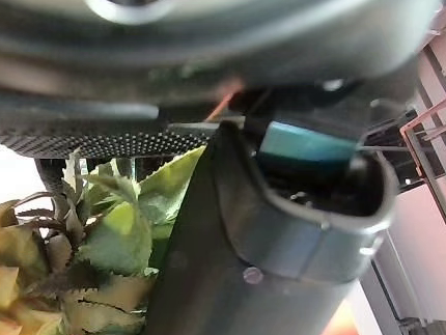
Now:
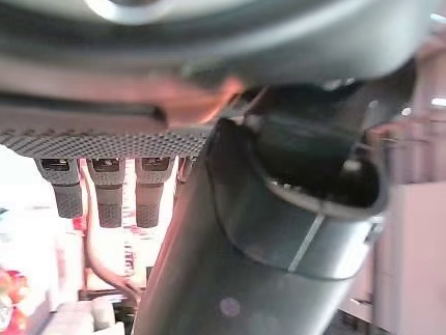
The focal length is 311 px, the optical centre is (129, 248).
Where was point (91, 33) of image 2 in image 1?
on the gripper
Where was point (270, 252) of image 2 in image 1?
on the gripper
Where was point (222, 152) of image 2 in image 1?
on the gripper
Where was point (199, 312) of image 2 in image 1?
on the gripper
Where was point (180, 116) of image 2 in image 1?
on the gripper
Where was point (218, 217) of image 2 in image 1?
on the gripper
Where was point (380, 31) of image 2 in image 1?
on the gripper
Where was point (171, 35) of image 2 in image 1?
on the gripper
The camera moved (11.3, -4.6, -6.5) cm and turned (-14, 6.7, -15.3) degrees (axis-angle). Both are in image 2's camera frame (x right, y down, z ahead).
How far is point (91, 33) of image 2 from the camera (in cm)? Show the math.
In image 1: it moves with the camera, so can't triangulate
Estimated depth ≈ 4.2 cm
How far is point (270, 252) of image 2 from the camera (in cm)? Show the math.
In image 1: it moves with the camera, so can't triangulate
Estimated depth ≈ 5.1 cm
